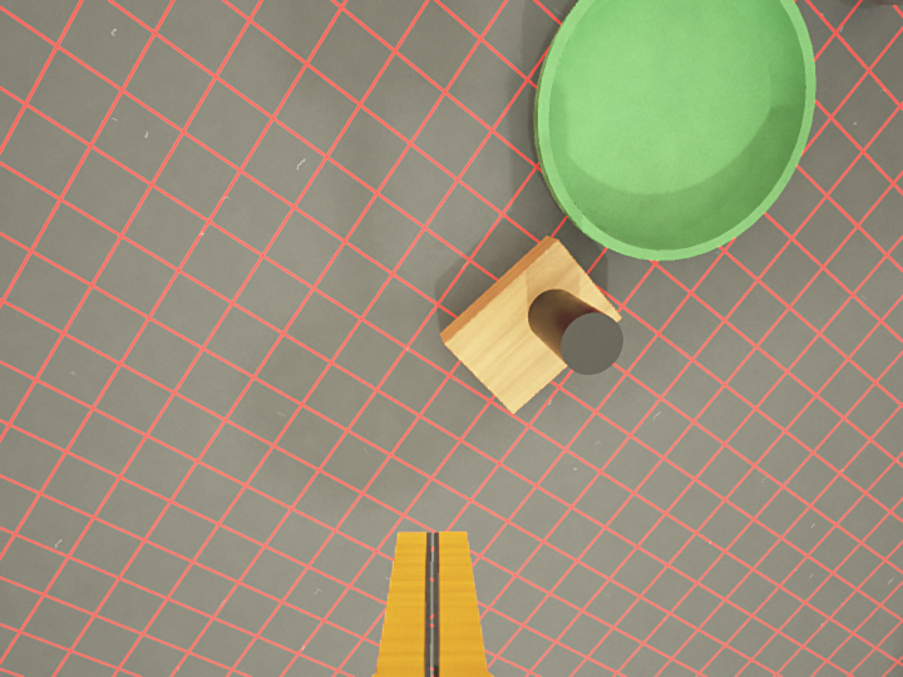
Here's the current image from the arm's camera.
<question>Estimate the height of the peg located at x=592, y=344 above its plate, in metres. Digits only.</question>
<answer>0.040</answer>
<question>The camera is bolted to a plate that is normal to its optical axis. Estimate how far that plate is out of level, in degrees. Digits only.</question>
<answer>18</answer>
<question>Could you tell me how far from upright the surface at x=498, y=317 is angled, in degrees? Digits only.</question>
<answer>90</answer>
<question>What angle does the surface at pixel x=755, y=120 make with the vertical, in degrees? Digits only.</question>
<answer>90</answer>
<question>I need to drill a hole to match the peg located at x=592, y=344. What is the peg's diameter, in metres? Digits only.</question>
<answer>0.022</answer>
